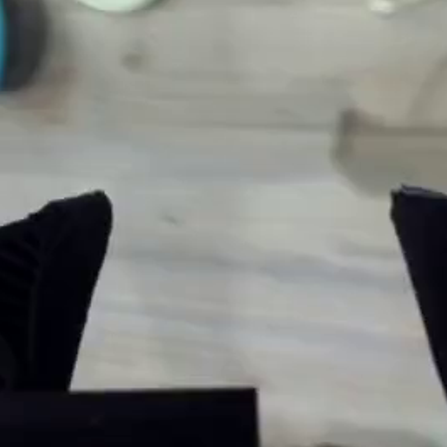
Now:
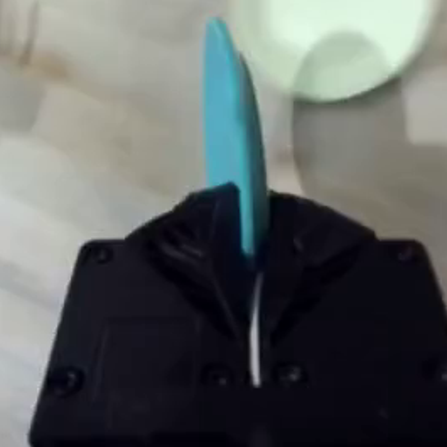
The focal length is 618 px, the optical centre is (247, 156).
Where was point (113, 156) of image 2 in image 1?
[8, 107]
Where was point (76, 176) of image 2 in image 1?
out of view
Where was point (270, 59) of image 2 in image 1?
out of view
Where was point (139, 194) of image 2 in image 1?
[34, 129]
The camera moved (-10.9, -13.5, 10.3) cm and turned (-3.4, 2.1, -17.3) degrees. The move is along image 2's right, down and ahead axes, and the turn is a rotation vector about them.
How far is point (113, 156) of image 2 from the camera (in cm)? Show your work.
Same point in image 1: (8, 107)
Lens distortion: small
Corrected for the turn = (8, 107) rotated by (3.4, -2.1, 17.3) degrees = (11, -5)
Shift in y = -5 - 156 = -161 px
Pixels from centre = -5 - 156 = -161 px
Depth = (focal length * move down - pixels from centre * move ahead) / shift = (618 * (-13.5) - (-161) * 10.3) / (-161) = (-8343 - (-1658.3)) / (-161) = -6684.7 / (-161) = 41.5 cm
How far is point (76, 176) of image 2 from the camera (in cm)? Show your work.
Same point in image 1: out of view, so can't triangulate
Depth: about 42.7 cm
